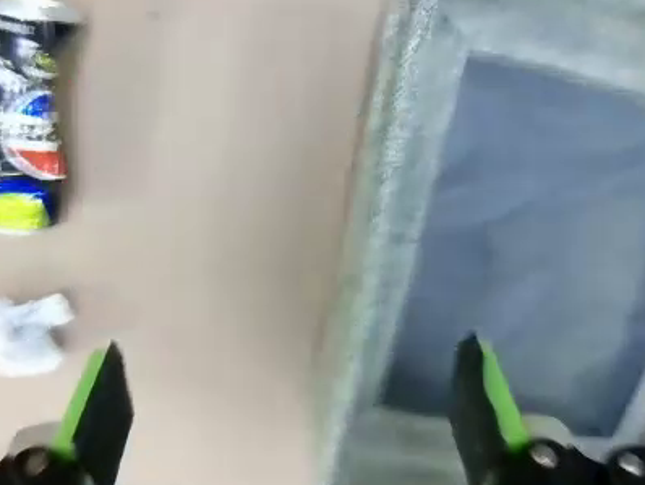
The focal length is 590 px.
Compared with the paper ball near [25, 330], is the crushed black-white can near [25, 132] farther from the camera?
No
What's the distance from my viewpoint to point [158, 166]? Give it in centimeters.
29.1
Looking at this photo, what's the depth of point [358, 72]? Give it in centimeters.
26.9
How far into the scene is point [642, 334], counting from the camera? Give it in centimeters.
30.6
